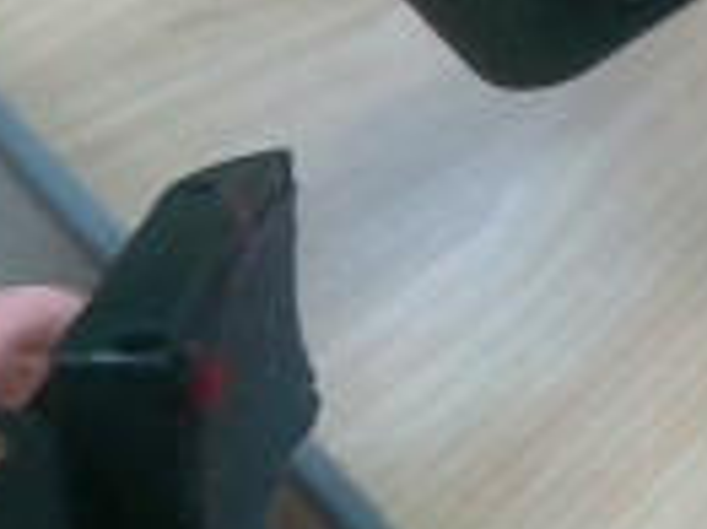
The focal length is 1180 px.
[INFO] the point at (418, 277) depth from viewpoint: 285 millimetres
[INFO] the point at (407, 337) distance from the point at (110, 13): 123 millimetres
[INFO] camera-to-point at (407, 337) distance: 277 millimetres
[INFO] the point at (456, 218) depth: 294 millimetres
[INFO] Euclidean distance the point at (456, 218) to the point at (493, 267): 16 millimetres
